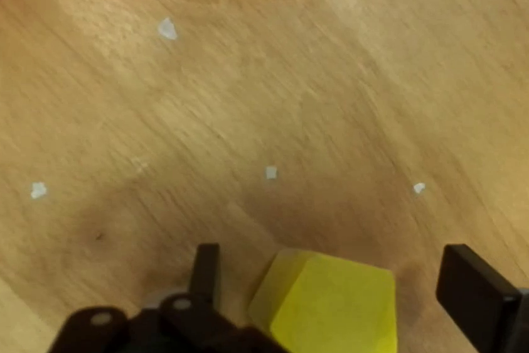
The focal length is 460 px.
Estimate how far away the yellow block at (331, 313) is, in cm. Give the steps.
Real span ≈ 5.8 cm
Edge pixels: (255, 296), (395, 329)
Span in pixels = sqrt((395 - 255)^2 + (329 - 296)^2) = 144 px
Distance = focal length * real span / span in pixels = 460 * 5.8 / 144 = 18.5 cm
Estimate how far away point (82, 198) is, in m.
0.188
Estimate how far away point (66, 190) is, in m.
0.186
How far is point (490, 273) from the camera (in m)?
0.138
